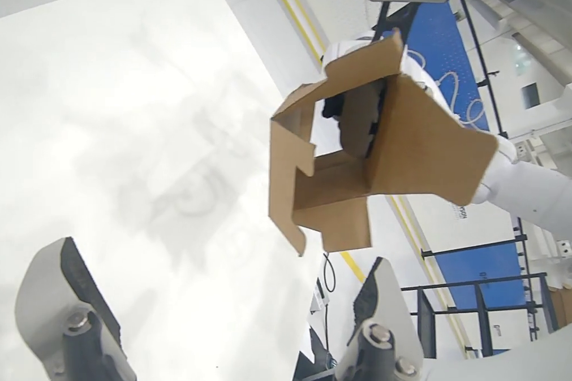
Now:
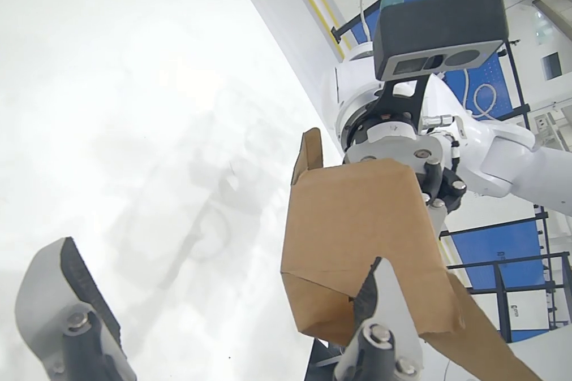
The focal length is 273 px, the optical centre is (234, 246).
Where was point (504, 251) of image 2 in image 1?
[485, 271]
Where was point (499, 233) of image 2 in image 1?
[480, 253]
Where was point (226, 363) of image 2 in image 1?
[213, 372]
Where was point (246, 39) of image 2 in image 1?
[239, 66]
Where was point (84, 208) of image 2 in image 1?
[80, 217]
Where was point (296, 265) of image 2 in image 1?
moved
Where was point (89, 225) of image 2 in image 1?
[85, 233]
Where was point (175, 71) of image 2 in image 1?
[171, 92]
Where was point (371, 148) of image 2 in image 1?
hidden
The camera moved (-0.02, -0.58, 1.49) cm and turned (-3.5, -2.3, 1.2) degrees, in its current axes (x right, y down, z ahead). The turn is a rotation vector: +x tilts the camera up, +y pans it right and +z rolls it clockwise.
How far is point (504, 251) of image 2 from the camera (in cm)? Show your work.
Same point in image 1: (485, 271)
Lens distortion: too large to triangulate
Depth: about 311.2 cm
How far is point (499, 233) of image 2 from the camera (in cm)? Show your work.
Same point in image 1: (480, 253)
Lens distortion: too large to triangulate
Depth: about 305.0 cm
